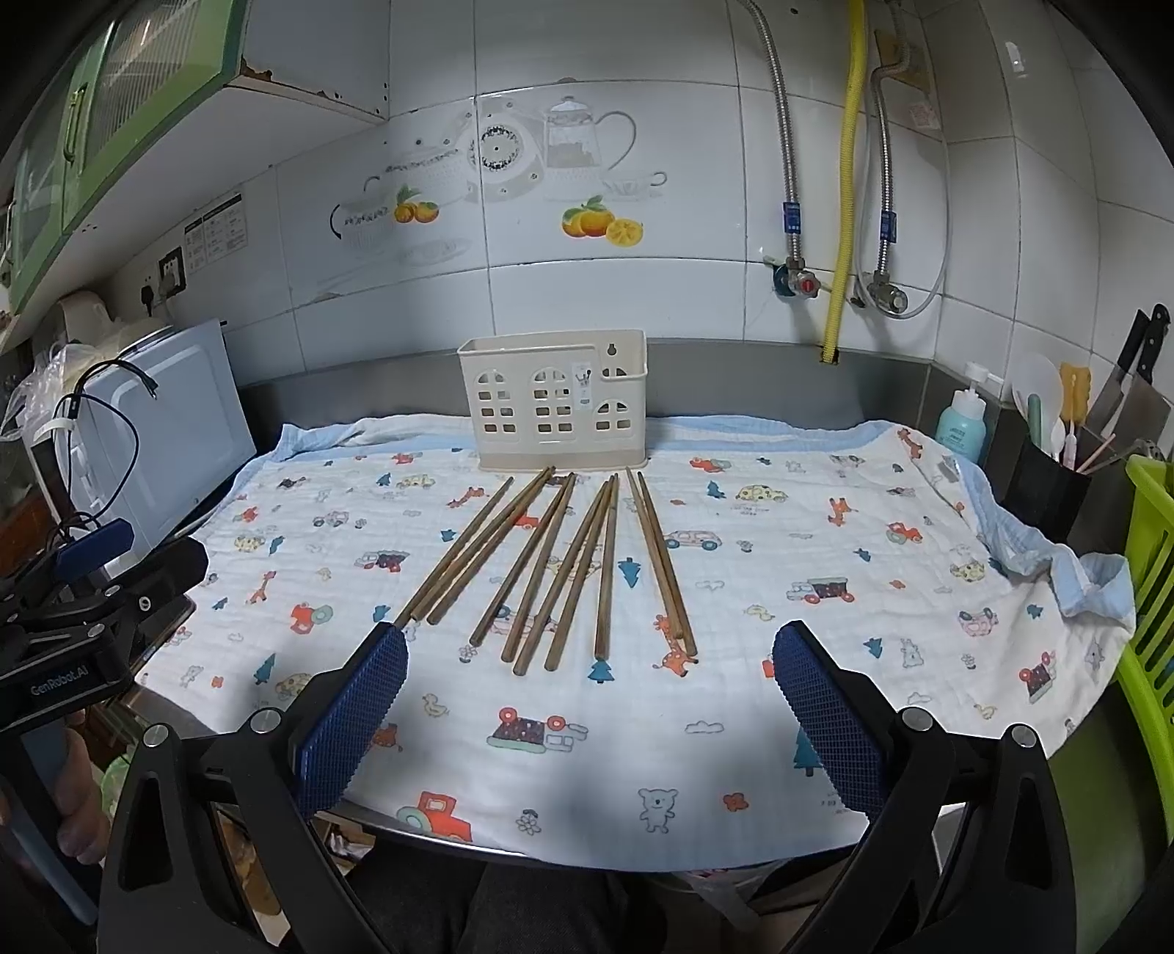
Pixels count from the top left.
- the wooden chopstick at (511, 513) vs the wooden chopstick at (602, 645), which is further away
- the wooden chopstick at (511, 513)
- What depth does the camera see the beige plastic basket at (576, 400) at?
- around 45.7 centimetres
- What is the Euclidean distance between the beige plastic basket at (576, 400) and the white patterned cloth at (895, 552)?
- around 35.1 centimetres
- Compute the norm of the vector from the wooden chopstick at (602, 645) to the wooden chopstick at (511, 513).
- around 18.7 centimetres
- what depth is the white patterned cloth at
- around 34.6 centimetres
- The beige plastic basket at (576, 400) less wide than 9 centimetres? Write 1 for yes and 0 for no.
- 0
